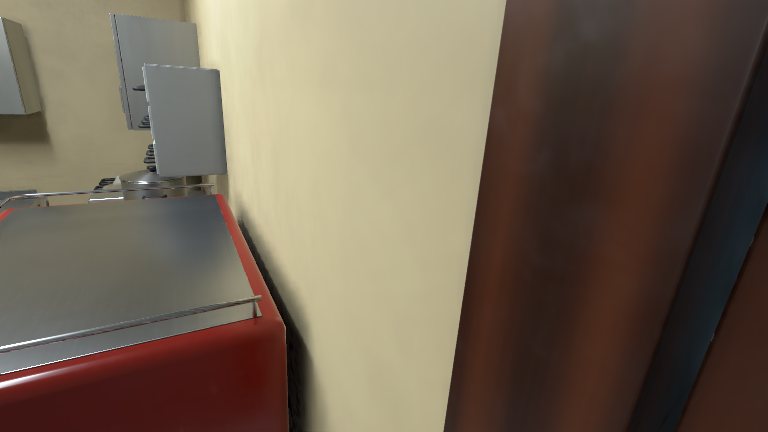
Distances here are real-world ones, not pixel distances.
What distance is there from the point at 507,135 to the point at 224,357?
0.471 m

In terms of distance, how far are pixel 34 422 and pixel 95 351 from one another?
8.2 cm

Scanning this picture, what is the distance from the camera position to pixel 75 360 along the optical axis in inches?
16.65

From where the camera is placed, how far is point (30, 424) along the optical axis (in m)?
0.397

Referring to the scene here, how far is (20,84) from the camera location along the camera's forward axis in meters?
2.076

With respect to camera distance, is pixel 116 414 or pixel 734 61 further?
pixel 116 414

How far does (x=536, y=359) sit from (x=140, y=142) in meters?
3.160

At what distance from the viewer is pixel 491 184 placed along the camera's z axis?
170mm

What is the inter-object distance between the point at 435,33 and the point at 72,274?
68.8 centimetres

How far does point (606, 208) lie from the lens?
125mm

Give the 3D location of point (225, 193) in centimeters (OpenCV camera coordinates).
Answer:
(-60.2, -8.5, 139.8)

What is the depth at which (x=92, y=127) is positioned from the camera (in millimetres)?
2509

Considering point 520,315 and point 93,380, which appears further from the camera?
point 93,380

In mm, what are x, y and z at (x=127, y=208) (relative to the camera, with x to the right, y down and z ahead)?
(-633, -19, 910)

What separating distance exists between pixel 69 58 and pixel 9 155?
28.71 inches

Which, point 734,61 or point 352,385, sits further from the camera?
point 352,385

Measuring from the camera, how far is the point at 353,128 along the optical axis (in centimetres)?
33.1

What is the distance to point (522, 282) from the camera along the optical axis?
0.160m

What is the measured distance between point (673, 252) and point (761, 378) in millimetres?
43

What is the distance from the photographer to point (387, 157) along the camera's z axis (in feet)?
0.926

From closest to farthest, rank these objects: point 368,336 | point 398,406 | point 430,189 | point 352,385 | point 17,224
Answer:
point 430,189, point 398,406, point 368,336, point 352,385, point 17,224

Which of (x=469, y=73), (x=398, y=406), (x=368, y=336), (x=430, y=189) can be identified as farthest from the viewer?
(x=368, y=336)

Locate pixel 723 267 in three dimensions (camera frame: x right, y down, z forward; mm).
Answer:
(113, 17, 122)
